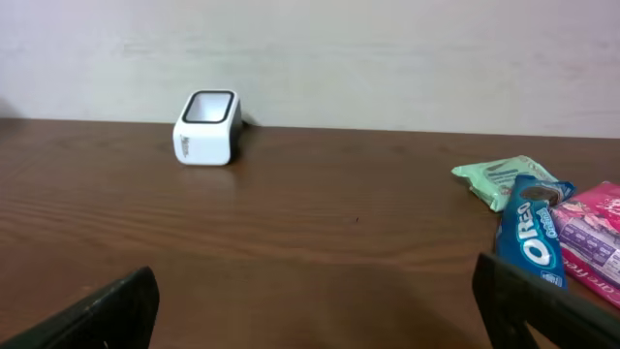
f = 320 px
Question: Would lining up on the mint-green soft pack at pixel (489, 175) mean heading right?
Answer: yes

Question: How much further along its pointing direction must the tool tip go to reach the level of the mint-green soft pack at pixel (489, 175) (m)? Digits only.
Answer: 0.300

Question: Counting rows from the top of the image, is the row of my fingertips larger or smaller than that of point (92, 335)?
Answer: smaller

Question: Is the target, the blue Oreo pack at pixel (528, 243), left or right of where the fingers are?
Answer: right

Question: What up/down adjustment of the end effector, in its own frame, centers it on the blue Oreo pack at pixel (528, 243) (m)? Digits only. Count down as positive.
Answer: 0.115

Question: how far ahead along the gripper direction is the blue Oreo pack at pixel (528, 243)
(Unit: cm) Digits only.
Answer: 17.4

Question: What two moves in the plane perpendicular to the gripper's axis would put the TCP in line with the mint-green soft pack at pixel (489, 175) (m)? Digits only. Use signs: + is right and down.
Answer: (0.236, 0.101)

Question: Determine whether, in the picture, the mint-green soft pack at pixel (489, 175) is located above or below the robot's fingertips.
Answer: above

